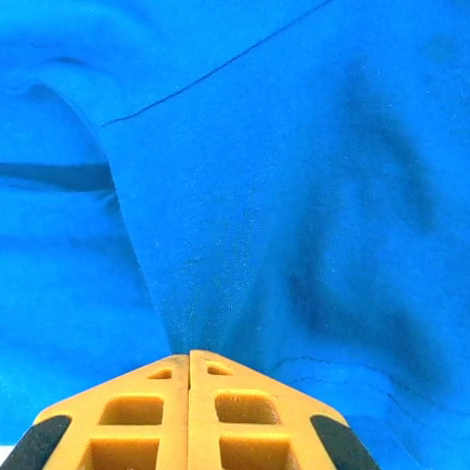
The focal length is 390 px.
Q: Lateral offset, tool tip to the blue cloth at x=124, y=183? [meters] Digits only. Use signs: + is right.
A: -0.022
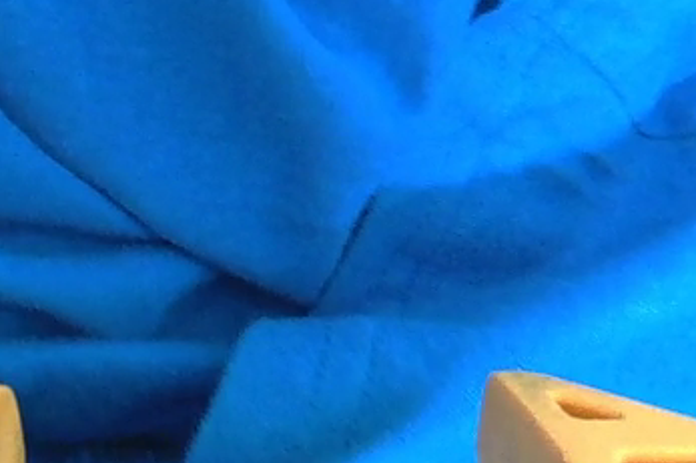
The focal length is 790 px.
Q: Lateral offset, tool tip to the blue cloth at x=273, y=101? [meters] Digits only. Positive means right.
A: +0.004
